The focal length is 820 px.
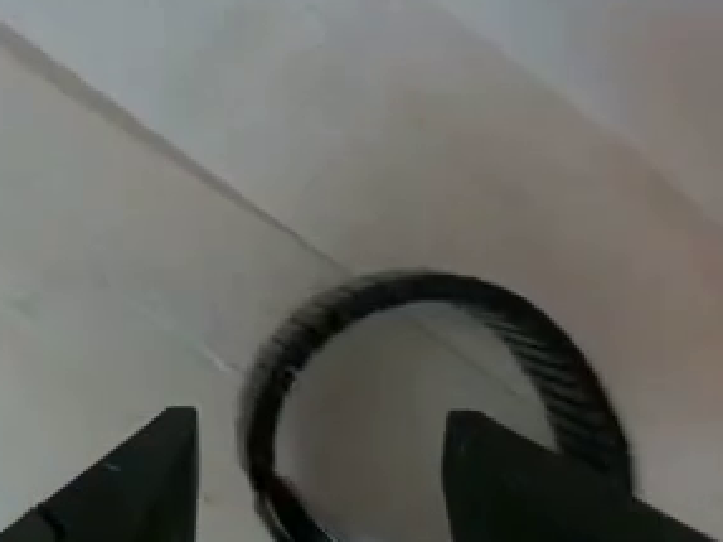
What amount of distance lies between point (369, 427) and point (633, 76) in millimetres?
73

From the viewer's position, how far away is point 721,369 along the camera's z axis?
15.1cm

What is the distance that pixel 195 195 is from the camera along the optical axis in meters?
0.139

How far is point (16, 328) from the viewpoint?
14.0 cm

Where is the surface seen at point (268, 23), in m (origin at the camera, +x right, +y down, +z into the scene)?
(-0.016, -0.041, 0.135)

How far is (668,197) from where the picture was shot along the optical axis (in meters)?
0.145

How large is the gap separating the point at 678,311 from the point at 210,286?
8.1 centimetres

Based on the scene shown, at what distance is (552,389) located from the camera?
0.142 meters

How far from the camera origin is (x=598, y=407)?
135mm

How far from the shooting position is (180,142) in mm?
137

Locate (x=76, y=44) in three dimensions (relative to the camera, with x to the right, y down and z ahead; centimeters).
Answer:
(-4.8, -3.8, 13.3)

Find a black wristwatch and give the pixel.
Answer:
[434,465]

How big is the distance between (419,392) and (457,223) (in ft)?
0.100

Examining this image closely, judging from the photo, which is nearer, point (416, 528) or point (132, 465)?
point (132, 465)

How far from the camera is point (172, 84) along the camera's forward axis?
135mm

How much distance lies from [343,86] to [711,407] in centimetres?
8.5

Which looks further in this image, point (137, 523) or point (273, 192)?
point (273, 192)

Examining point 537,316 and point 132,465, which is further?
point 537,316
